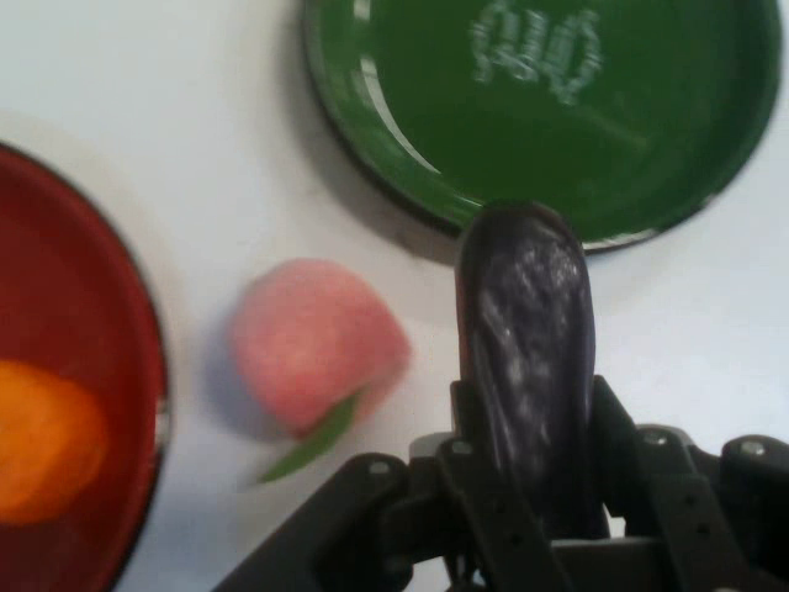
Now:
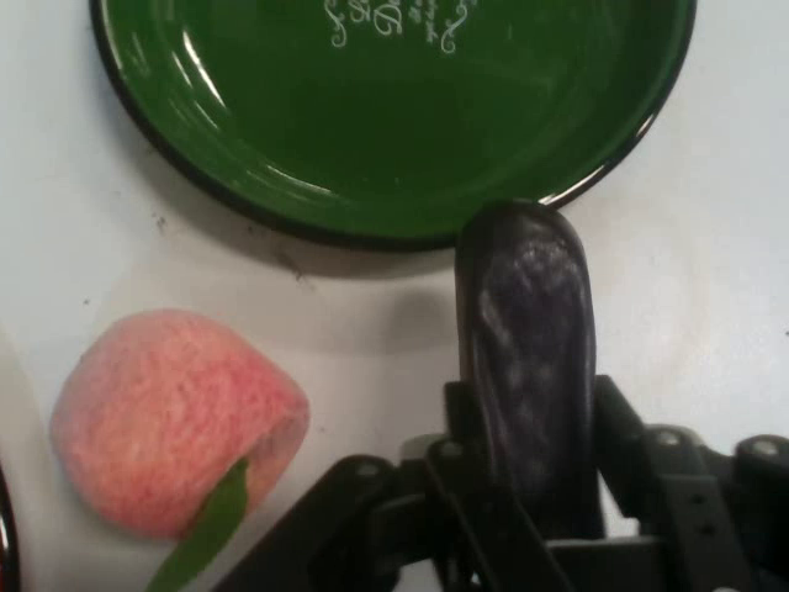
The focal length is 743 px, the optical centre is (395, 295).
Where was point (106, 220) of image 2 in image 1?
[271, 182]
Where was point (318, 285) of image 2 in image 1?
[427, 267]
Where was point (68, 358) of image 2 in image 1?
[223, 283]
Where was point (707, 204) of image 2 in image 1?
[751, 266]
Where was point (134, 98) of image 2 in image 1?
[321, 92]
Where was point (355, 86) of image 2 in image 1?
[488, 115]
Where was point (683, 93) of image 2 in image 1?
[750, 172]
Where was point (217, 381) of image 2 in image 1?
[359, 320]
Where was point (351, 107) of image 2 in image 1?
[482, 131]
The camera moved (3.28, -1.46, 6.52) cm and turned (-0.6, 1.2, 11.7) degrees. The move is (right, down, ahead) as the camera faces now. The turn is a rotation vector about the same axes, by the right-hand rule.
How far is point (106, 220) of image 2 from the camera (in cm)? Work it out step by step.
In image 1: (271, 182)
Lens distortion: small
Without the rotation = (271, 182) rotated by (0.6, -1.2, -11.7) degrees = (234, 203)
Shift in x = 234 - 106 = 128 px
Pixels from centre = 234 - 395 = -161 px
Depth = (focal length × move right - pixels from centre × move ahead) / shift = (743 × 3.28 - (-161) × 6.52) / 128 = (2437.04 - (-1049.72)) / 128 = 3486.76 / 128 = 27.2 cm
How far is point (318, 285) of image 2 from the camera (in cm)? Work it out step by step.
In image 1: (427, 267)
Lens distortion: small
Without the rotation = (427, 267) rotated by (0.6, -1.2, -11.7) degrees = (404, 255)
Shift in x = 404 - 318 = 86 px
Pixels from centre = 404 - 395 = 9 px
Depth = (focal length × move right - pixels from centre × move ahead) / shift = (743 × 3.28 - 9 × 6.52) / 86 = (2437.04 - 58.68) / 86 = 2378.36 / 86 = 27.7 cm
